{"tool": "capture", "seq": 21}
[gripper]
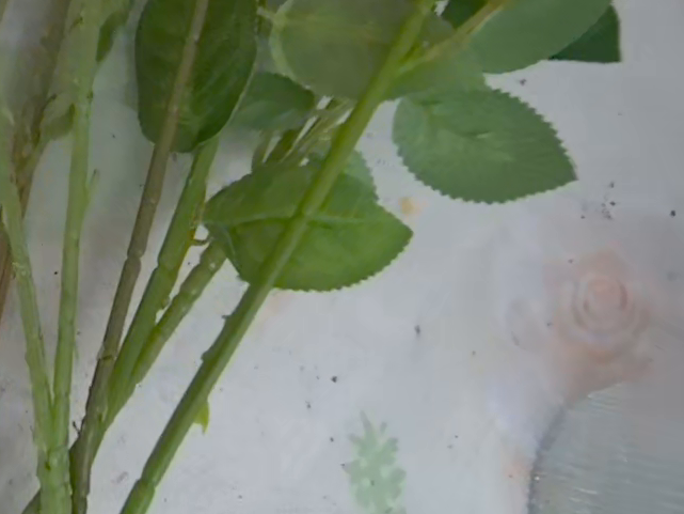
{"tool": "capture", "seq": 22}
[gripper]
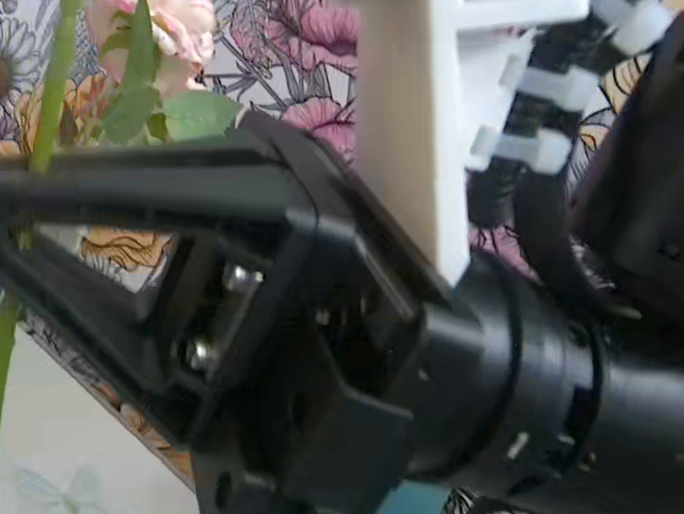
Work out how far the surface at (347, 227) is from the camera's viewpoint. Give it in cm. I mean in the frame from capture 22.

It's 16.3 cm away.

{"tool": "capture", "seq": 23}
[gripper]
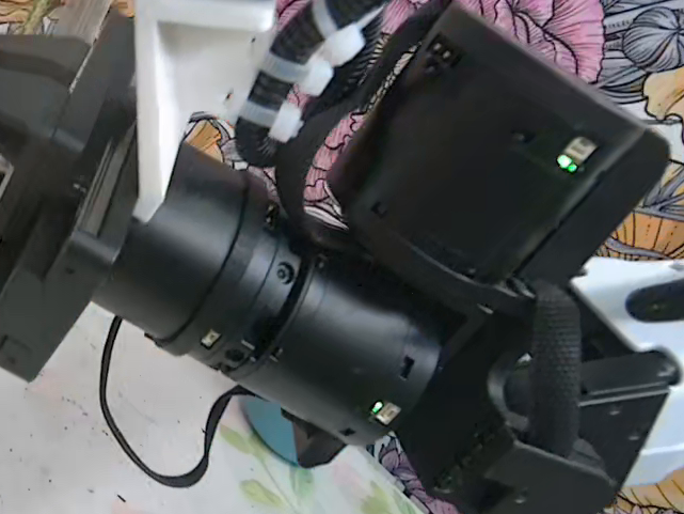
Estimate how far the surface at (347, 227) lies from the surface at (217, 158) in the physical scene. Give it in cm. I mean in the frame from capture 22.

~3.5 cm

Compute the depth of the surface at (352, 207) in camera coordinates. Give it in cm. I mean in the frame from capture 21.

Approximately 19.2 cm.

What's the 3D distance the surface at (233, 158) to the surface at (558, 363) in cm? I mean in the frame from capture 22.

Approximately 8.7 cm.

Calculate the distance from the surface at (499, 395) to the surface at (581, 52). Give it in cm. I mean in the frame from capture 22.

Estimated: 7.3 cm.

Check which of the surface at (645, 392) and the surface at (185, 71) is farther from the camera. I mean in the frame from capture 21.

Probably the surface at (645, 392).

